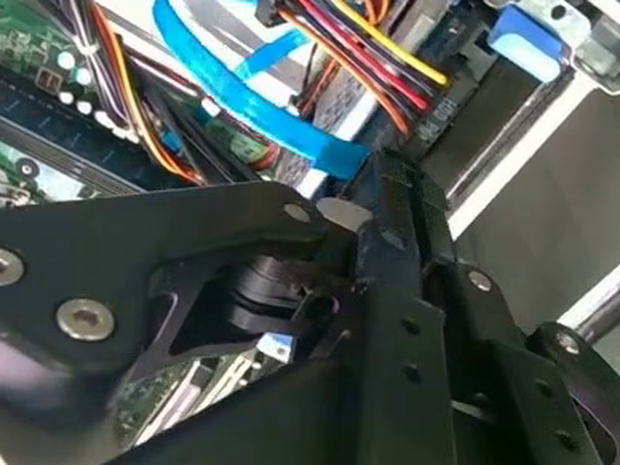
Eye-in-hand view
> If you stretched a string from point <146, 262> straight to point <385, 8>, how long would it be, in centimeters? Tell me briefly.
~14.4 cm
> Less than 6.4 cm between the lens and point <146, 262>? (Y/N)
N.
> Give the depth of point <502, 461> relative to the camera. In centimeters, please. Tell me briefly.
Looks like 8.2 cm.
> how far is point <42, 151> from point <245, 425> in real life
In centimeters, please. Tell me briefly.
Around 27.2 cm.
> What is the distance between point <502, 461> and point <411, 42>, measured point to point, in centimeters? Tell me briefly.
Close to 10.3 cm.
